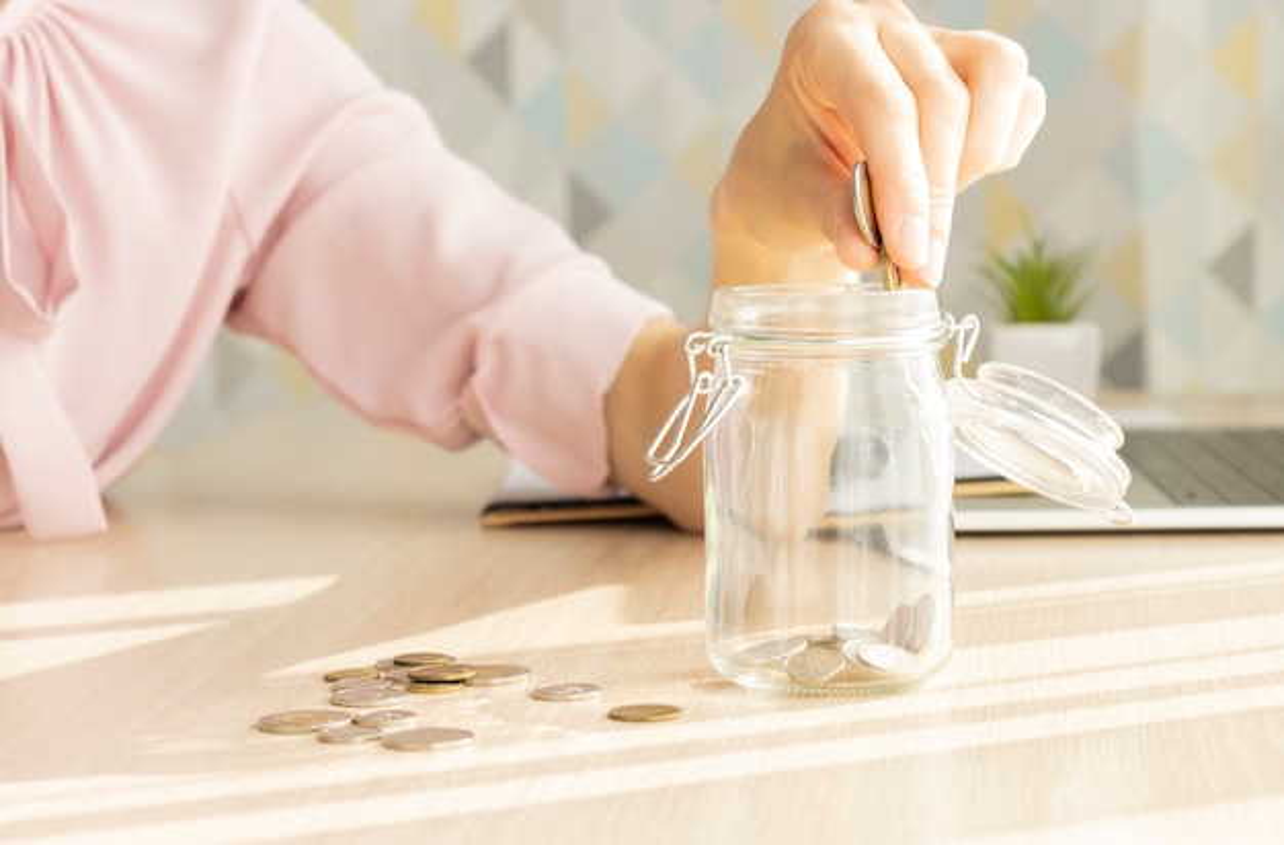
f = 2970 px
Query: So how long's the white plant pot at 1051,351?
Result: ~0.073 m
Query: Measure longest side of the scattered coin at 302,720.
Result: ~0.027 m
